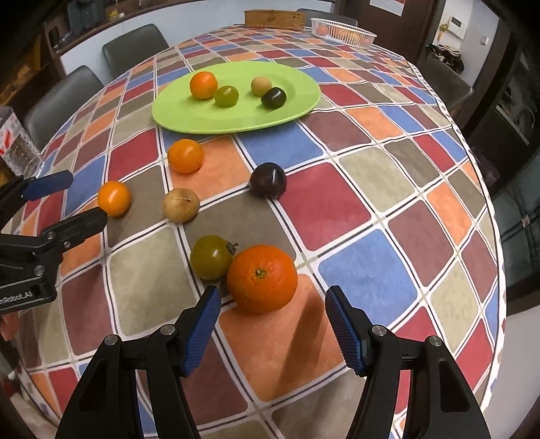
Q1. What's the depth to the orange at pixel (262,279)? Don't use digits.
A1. Four inches.

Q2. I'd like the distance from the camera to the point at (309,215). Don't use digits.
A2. Six inches.

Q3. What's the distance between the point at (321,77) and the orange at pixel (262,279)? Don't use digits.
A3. Fourteen inches.

